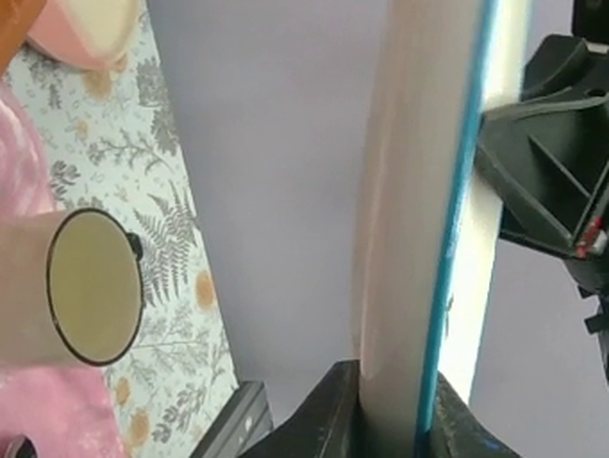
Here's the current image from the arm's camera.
Operator: Looking at this photo, what's the depth of the point at (106,81) in mm?
Robot: about 598 millimetres
Operator: Depth check: is the point at (259,210) in front of the point at (308,451) from the camera's point of view? (yes/no)
Robot: no
Operator: Is the point at (438,140) nearer to the camera than the point at (527,253), or the other way round?
Robot: the point at (438,140)
Operator: how far away is the point at (338,213) from the camera in this shot
[mm]
Robot: about 735 millimetres
